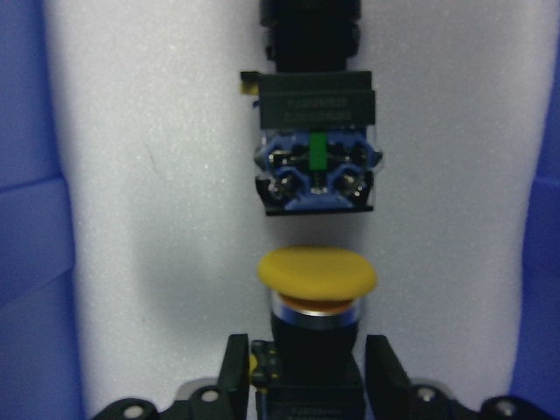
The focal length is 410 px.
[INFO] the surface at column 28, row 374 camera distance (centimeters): 12.6
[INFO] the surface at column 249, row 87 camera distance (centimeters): 11.4
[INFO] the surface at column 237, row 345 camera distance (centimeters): 13.5
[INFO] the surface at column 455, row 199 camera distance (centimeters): 15.1
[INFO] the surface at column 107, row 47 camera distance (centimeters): 13.6
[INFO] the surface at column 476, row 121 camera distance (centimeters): 14.6
